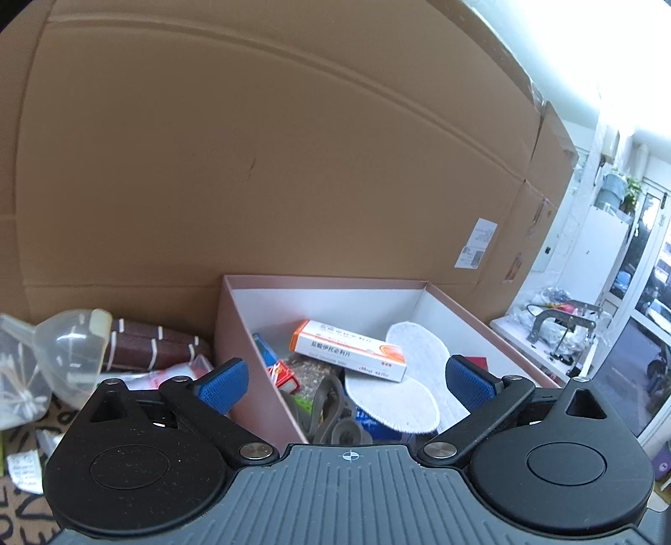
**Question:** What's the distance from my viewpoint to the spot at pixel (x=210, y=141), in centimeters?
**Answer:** 20.7

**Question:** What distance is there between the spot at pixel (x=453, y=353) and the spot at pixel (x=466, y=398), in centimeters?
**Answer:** 32.3

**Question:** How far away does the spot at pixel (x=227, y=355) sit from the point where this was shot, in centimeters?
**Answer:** 25.6

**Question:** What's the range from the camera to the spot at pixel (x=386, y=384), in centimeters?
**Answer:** 29.1

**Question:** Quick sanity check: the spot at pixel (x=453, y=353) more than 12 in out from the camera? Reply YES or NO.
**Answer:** YES

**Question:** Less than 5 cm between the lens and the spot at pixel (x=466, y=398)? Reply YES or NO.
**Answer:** NO

